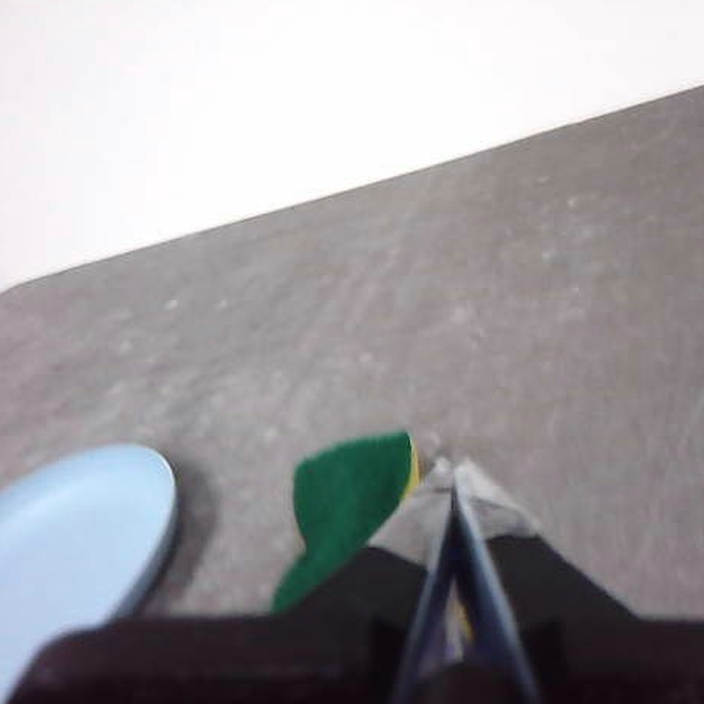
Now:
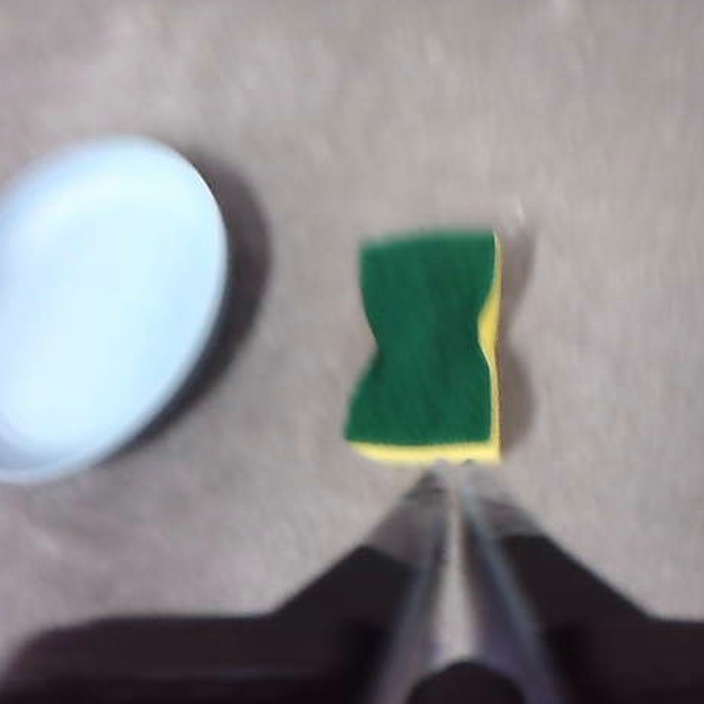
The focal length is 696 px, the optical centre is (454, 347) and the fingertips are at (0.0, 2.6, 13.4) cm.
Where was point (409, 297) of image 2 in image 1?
[335, 492]
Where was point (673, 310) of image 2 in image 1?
[570, 480]
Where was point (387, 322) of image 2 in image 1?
[316, 519]
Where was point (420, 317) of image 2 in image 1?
[345, 504]
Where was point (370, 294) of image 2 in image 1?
[301, 502]
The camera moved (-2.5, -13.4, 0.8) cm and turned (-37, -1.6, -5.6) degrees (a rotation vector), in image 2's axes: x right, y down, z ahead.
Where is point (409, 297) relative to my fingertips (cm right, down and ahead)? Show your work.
Same point in image 1: (335, 492)
Lens distortion: small
With the camera's turn undone = (335, 492) rotated by (37, 1.6, 5.6) degrees = (355, 7)
Shift in y = 7 - 297 = -290 px
Pixels from centre = 7 - 347 = -340 px
Depth = (focal length × move down - pixels from centre × move ahead) / shift = (696 × (-13.4) - (-340) × 0.8) / (-290) = (-9326.4 - (-272)) / (-290) = -9054.4 / (-290) = 31.2 cm
Right of the camera = (x - centre x) × depth / focal length = (409 - 454) × 31.2 / 696 = -2.0 cm
Down from the camera = (y - centre y) × depth / focal length = (297 - 347) × 31.2 / 696 = -2.2 cm
Offset = (right, down, depth) - fingertips = (-2.0, -2.2, 31.2) - (0.0, 2.6, 13.4) = (-2.0, -4.8, 17.8) cm
Between the fingers? no
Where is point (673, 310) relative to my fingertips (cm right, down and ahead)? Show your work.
Same point in image 1: (570, 480)
Lens distortion: small
With the camera's turn undone = (570, 480) rotated by (37, 1.6, 5.6) degrees = (611, 19)
Shift in y = 19 - 310 = -291 px
Pixels from centre = 19 - 347 = -328 px
Depth = (focal length × move down - pixels from centre × move ahead) / shift = (696 × (-13.4) - (-328) × 0.8) / (-291) = (-9326.4 - (-262.4)) / (-291) = -9064 / (-291) = 31.1 cm
Right of the camera = (x - centre x) × depth / focal length = (673 - 454) × 31.1 / 696 = 9.8 cm
Down from the camera = (y - centre y) × depth / focal length = (310 - 347) × 31.1 / 696 = -1.7 cm
Offset = (right, down, depth) - fingertips = (9.8, -1.7, 31.1) - (0.0, 2.6, 13.4) = (9.8, -4.3, 17.7) cm
Between the fingers? no
